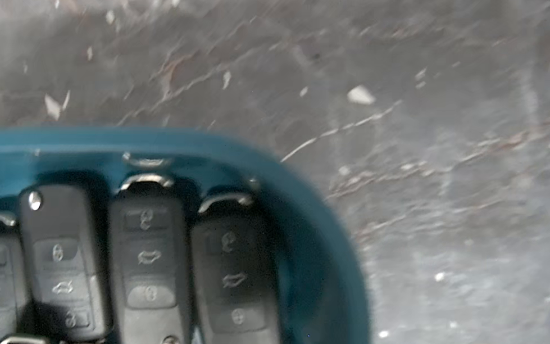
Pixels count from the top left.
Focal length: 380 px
### i need the depth for the spot at (354, 174)
(A) 8.1 centimetres
(B) 16.5 centimetres
(C) 4.0 centimetres
(B)

### I need the actual distance from the spot at (251, 337) to the spot at (331, 34), not the on-screen one.
(A) 11.3 centimetres
(B) 6.5 centimetres
(A)

### Let me know the depth of the spot at (331, 34).
(A) 32.2 centimetres
(B) 22.9 centimetres
(C) 16.3 centimetres
(C)

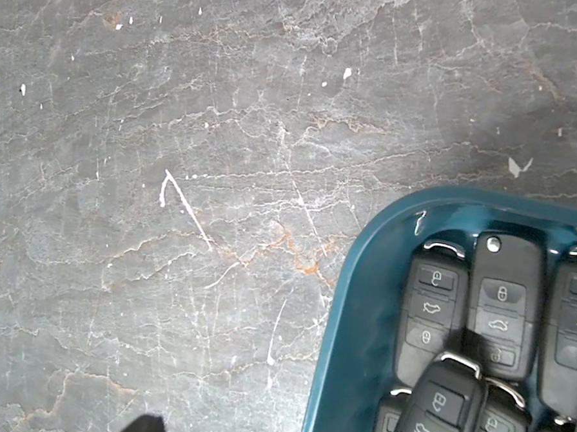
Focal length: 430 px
### i need the depth for the spot at (67, 170)
(A) 25.9 centimetres
(B) 40.6 centimetres
(C) 63.6 centimetres
(B)

### I need the actual distance from the spot at (557, 54) to the spot at (534, 74), not the on-screen one.
1.4 centimetres

### Let me know the depth of the spot at (337, 319).
(A) 18.3 centimetres
(B) 4.8 centimetres
(C) 9.3 centimetres
(D) 35.9 centimetres
(A)

